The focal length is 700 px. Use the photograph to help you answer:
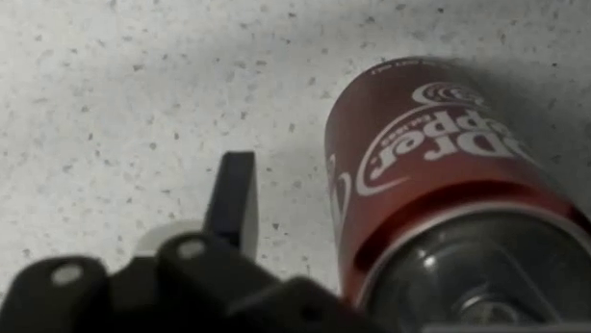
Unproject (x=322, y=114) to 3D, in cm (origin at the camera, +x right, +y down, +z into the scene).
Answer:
(0.9, -1.8, 23.5)

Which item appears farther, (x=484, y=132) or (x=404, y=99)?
(x=404, y=99)

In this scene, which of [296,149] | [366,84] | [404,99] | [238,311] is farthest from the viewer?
[296,149]

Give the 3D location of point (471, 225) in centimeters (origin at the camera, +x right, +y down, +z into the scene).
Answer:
(3.4, 1.1, 13.6)

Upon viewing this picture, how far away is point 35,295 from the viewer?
10.4cm

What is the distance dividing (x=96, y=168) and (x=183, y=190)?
30 millimetres

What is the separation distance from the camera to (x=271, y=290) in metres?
0.098

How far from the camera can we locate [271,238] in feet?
0.833

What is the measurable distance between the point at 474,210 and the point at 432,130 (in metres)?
0.035

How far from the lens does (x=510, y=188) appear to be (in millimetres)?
139

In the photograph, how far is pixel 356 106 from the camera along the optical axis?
0.671 feet

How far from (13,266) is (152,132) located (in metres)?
0.073

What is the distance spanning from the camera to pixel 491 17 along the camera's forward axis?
22.2 cm

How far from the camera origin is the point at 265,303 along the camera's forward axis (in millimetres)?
94

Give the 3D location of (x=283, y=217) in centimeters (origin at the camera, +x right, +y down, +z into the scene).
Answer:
(-0.4, 1.7, 25.1)

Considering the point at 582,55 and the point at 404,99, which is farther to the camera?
the point at 582,55

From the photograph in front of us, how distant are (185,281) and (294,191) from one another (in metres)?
0.141

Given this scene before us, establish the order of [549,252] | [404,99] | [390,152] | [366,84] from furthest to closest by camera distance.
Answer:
1. [366,84]
2. [404,99]
3. [390,152]
4. [549,252]

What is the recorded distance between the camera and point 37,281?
0.108 m

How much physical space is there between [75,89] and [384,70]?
0.101m

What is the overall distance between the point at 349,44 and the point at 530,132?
0.070 m

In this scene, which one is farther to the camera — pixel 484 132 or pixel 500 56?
pixel 500 56

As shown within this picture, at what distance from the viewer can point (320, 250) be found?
256 millimetres
